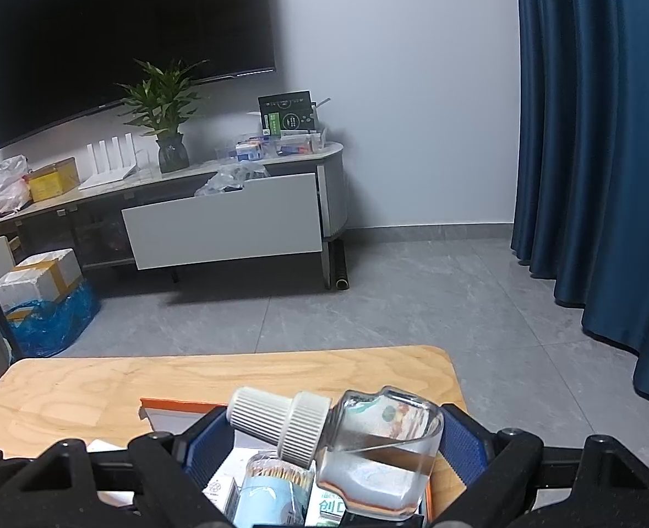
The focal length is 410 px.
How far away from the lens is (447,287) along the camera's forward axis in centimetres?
131.5

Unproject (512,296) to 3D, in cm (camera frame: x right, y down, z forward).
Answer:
(60.7, 9.4, 122.4)

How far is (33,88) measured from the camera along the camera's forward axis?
51.03 inches

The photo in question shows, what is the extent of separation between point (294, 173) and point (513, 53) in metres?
1.06

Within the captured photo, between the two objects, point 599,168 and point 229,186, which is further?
point 229,186

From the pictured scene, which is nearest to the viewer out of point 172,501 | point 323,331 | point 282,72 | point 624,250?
point 172,501

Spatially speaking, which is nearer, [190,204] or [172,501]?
[172,501]

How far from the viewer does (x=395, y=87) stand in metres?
1.48

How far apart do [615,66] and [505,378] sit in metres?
0.89

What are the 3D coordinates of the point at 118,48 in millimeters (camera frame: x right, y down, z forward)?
(-774, -847, 1265)

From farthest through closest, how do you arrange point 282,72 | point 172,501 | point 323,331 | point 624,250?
point 282,72 > point 323,331 > point 624,250 > point 172,501

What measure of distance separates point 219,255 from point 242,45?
2.514ft

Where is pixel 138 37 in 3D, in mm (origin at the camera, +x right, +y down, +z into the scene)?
(-689, -870, 1257)

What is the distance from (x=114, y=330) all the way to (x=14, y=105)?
115.3 cm

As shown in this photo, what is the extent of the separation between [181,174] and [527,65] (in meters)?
1.21

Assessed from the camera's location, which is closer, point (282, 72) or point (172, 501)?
point (172, 501)

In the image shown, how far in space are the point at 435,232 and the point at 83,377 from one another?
1518 mm

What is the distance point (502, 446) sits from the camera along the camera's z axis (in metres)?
0.08

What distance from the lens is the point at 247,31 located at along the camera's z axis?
4.238 ft

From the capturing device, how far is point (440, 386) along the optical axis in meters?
0.34

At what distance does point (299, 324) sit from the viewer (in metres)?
1.18

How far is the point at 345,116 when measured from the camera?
1.53 metres

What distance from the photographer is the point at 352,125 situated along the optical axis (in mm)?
1541
